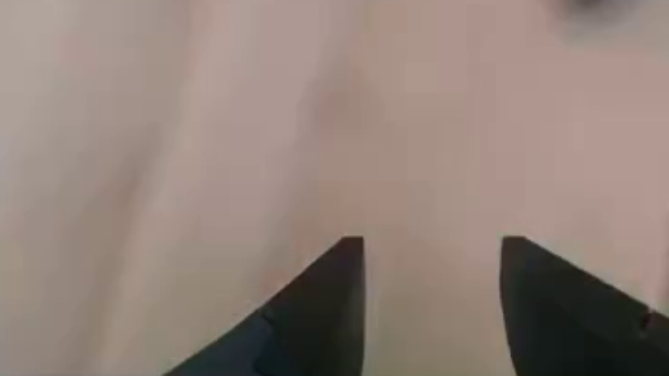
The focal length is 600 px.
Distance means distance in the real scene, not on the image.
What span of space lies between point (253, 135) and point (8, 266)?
92 millimetres

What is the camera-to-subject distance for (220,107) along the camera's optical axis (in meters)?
0.21

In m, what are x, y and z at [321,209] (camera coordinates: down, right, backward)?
(0.007, -0.004, -0.214)

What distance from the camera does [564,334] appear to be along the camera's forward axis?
76mm

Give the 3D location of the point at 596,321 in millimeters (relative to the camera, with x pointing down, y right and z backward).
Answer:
(16, 32, -71)

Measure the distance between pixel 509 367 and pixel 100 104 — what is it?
0.17 meters

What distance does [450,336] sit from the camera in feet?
0.70

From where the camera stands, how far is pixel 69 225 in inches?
8.29

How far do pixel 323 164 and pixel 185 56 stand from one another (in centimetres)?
6.2

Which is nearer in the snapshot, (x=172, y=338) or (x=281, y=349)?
(x=281, y=349)

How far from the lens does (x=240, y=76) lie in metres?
0.21

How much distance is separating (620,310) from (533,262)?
0.02 meters

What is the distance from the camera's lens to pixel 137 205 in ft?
0.69

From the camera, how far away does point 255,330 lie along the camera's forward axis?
0.07m

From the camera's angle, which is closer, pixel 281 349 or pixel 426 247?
pixel 281 349

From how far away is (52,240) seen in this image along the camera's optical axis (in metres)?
0.21

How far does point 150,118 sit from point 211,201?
36 mm

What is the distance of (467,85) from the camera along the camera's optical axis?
8.55 inches

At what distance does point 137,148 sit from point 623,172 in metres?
0.18

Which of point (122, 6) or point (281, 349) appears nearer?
point (281, 349)

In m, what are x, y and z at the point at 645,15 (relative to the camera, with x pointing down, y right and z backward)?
(-0.067, 0.122, -0.221)
